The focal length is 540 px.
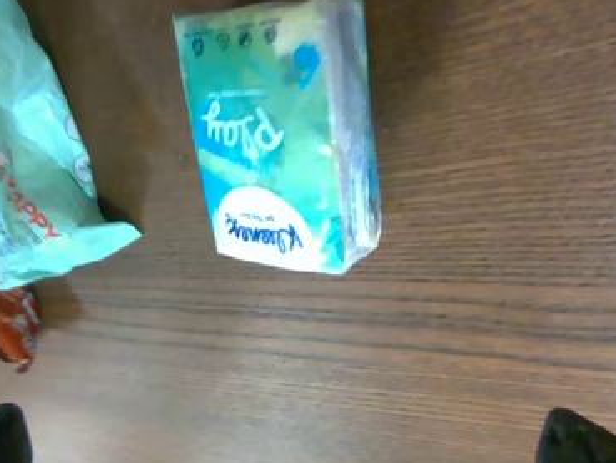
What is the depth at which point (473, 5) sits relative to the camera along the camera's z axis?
0.141 metres

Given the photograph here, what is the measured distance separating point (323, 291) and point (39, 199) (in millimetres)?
117

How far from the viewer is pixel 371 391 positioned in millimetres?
212

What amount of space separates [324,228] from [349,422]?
0.111 meters

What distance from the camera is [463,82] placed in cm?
15.0

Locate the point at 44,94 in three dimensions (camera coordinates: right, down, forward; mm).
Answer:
(-103, -53, 206)

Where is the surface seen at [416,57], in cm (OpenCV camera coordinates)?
(3.0, -4.8, 15.3)

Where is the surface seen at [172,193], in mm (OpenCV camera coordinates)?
(-55, -16, 217)

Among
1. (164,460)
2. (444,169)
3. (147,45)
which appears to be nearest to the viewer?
(444,169)

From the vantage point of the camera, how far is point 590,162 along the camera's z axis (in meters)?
0.144

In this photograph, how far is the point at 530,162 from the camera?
0.151 meters

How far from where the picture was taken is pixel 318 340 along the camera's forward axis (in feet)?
0.702

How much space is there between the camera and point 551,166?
0.149 metres

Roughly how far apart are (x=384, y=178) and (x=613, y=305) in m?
0.074

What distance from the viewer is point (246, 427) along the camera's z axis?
0.848ft

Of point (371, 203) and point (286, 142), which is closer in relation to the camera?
point (286, 142)

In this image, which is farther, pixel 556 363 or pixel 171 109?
pixel 171 109

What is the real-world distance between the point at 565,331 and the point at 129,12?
7.07 inches

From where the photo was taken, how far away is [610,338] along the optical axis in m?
0.161

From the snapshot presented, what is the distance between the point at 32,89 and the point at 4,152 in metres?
0.027

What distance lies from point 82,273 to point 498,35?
0.219m

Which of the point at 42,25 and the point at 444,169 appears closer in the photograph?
the point at 444,169

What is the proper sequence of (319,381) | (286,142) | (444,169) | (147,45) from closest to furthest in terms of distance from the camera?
1. (286,142)
2. (444,169)
3. (147,45)
4. (319,381)
